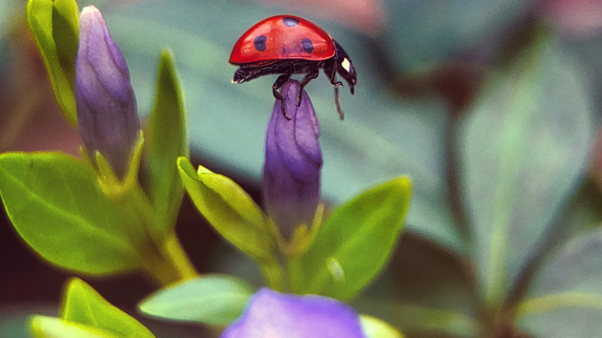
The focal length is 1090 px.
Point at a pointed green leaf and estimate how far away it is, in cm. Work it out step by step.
Position in the image: (521, 160)
Edges: (488, 300), (552, 41)
Span in pixels = √((552 − 488)² + (300 − 41)²) = 267 px
Actual span ≈ 2.1 cm
Depth = focal length × actual span / span in pixels = 1090 × 2.1 / 267 = 8.6 cm
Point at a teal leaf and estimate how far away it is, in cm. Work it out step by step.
Position in the image: (251, 104)
Edges: (108, 12), (445, 185)
Span in pixels = √((445 − 108)² + (185 − 12)²) = 379 px
Actual span ≈ 3.1 cm
Depth = focal length × actual span / span in pixels = 1090 × 3.1 / 379 = 8.9 cm
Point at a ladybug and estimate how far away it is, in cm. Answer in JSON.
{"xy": [291, 54], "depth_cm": 6.3}
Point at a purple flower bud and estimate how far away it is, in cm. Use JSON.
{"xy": [103, 94], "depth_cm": 6.0}
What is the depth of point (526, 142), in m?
0.09
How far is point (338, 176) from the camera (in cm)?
8.4
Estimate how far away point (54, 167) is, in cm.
6.3
